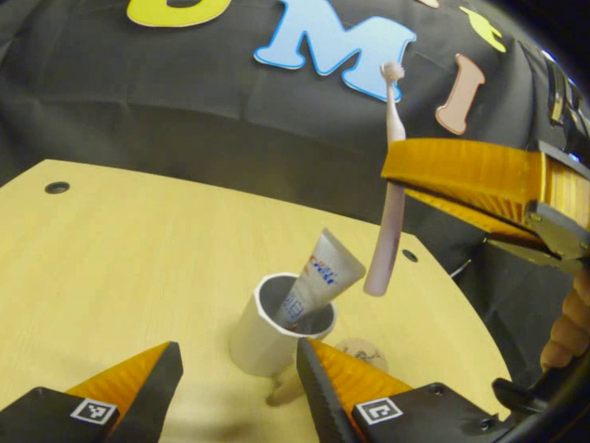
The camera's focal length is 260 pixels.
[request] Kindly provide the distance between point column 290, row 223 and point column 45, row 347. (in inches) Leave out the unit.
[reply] 21.7
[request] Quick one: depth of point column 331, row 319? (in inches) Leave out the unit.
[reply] 9.3
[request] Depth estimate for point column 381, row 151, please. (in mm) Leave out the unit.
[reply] 710
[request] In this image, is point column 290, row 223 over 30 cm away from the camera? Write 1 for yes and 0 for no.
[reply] 1
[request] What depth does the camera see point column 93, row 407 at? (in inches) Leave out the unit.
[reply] 1.7
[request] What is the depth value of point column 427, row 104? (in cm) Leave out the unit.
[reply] 59.0
